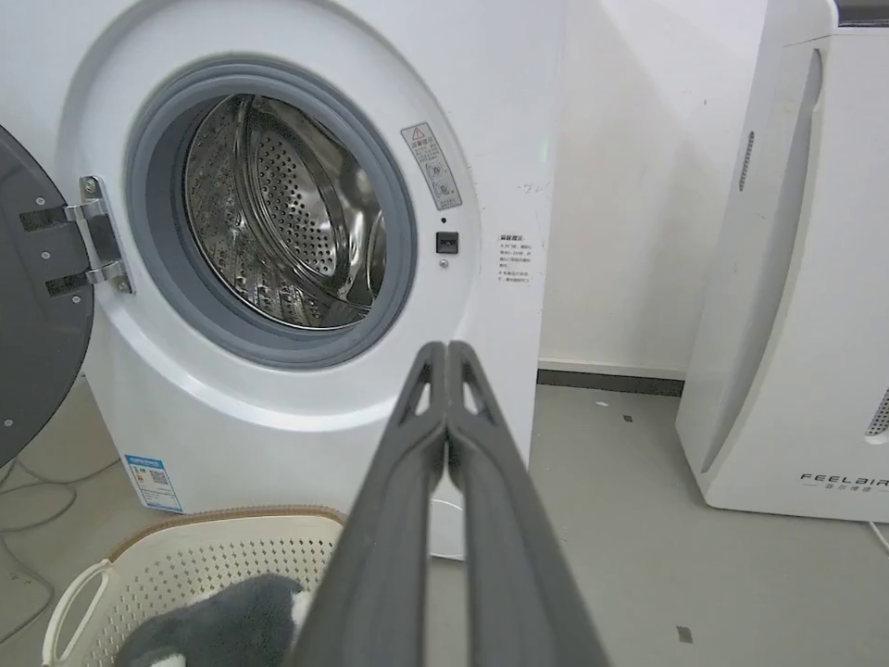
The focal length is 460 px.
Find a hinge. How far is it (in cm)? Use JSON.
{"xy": [89, 214], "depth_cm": 50.1}
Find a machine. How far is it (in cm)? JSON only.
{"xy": [257, 219], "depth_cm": 84.6}
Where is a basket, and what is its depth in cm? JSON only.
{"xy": [200, 552], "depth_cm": 57.2}
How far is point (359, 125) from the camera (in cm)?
41.6
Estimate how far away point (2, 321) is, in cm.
45.5
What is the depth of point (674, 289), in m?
0.909
